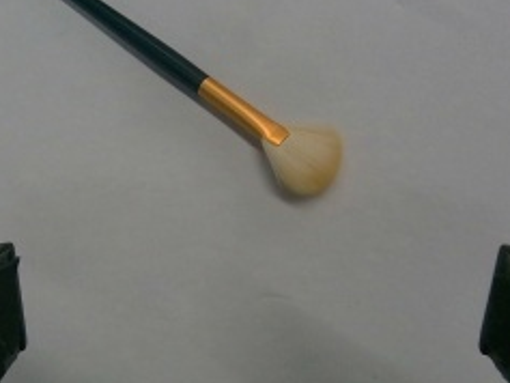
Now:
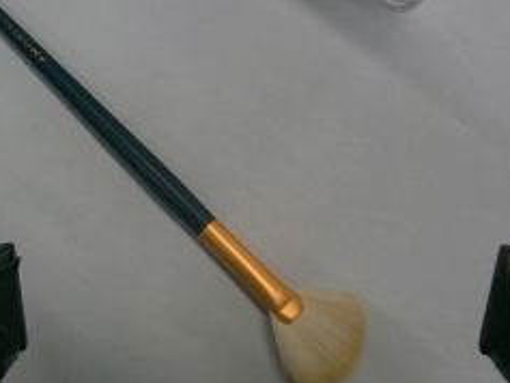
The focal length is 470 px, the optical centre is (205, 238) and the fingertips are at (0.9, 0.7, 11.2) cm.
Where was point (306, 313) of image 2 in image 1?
[291, 137]
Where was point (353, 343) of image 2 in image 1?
[333, 155]
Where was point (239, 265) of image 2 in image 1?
[233, 108]
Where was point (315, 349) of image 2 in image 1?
[301, 158]
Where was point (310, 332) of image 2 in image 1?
[296, 148]
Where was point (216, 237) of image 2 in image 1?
[211, 89]
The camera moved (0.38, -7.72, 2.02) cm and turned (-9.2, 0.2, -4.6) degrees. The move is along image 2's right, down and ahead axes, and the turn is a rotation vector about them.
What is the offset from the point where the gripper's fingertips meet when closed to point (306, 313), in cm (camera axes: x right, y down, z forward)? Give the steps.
Match in image 1: (291, 137)
Lens distortion: small
With the camera's turn undone = (291, 137) rotated by (9.2, -0.2, 4.6) degrees = (305, 62)
Shift in y = 62 − 313 = -251 px
Pixels from centre = 62 − 238 = -176 px
Depth = (focal length × move down − pixels from centre × move ahead) ÷ shift = (470 × (-7.72) − (-176) × 2.02) ÷ (-251) = (-3628.4 − (-355.52)) ÷ (-251) = -3272.88 ÷ (-251) = 13.0 cm
Right of the camera = (x − centre x) × depth ÷ focal length = (306 − 205) × 13.0 ÷ 470 = 2.8 cm
Down from the camera = (y − centre y) × depth ÷ focal length = (313 − 238) × 13.0 ÷ 470 = 2.1 cm
From the fingertips = (right, down, depth) − fingertips = (2.8, 2.1, 13.0) − (0.9, 0.7, 11.2) = (1.9, 1.4, 1.8) cm
Between the fingers? no
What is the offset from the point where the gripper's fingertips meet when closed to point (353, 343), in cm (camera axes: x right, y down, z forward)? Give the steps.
Match in image 1: (333, 155)
Lens distortion: small
With the camera's turn undone = (333, 155) rotated by (9.2, -0.2, 4.6) degrees = (346, 86)
Shift in y = 86 − 343 = -257 px
Pixels from centre = 86 − 238 = -152 px
Depth = (focal length × move down − pixels from centre × move ahead) ÷ shift = (470 × (-7.72) − (-152) × 2.02) ÷ (-257) = (-3628.4 − (-307.04)) ÷ (-257) = -3321.36 ÷ (-257) = 12.9 cm
Right of the camera = (x − centre x) × depth ÷ focal length = (353 − 205) × 12.9 ÷ 470 = 4.1 cm
Down from the camera = (y − centre y) × depth ÷ focal length = (343 − 238) × 12.9 ÷ 470 = 2.9 cm
From the fingertips = (right, down, depth) − fingertips = (4.1, 2.9, 12.9) − (0.9, 0.7, 11.2) = (3.2, 2.2, 1.7) cm
Between the fingers? no
